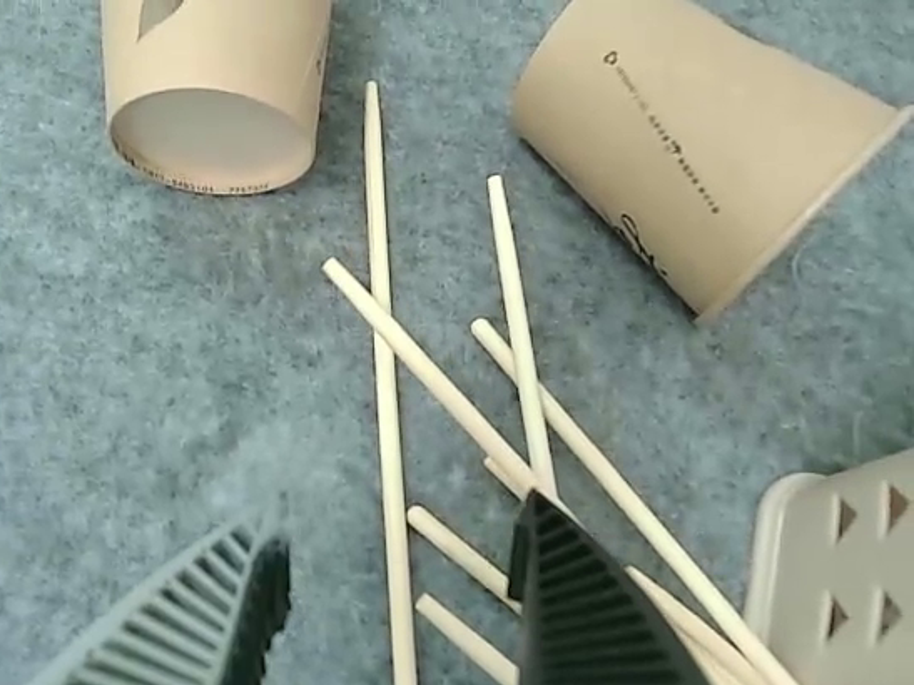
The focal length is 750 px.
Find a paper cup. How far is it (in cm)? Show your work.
Position in the image: (216, 86)
Edge pixels: (106, 97), (321, 97)
Apparent size = 321 - 106 = 215 px
True size: about 5.3 cm
Depth = focal length * true size / apparent size = 750 * 5.3 / 215 = 18.5 cm
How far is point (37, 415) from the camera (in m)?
0.19
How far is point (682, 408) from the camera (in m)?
0.22
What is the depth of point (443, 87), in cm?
24.0
